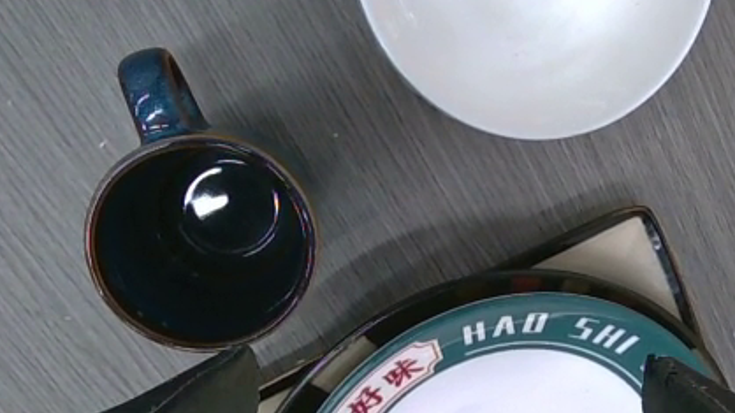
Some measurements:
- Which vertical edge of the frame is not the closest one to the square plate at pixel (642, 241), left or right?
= left
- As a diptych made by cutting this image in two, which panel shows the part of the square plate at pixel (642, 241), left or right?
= right
